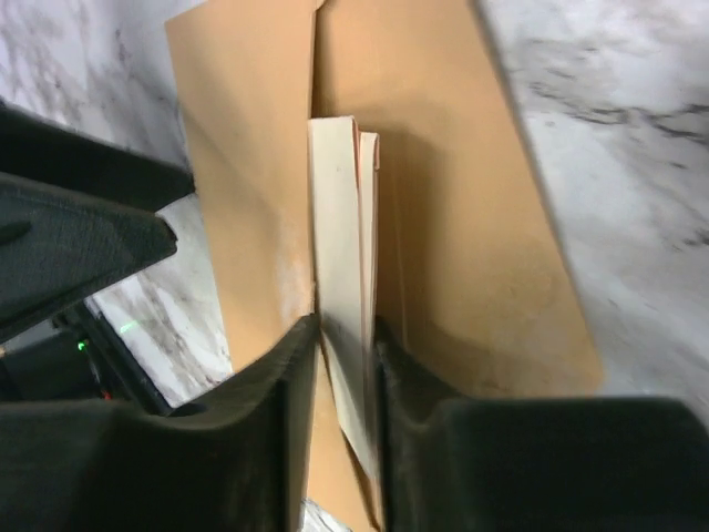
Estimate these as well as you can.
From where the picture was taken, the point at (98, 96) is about 23.5 centimetres away.
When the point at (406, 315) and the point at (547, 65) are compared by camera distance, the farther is the point at (406, 315).
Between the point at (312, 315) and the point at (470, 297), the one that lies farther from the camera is the point at (312, 315).
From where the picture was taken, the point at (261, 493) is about 7.5 centimetres away.
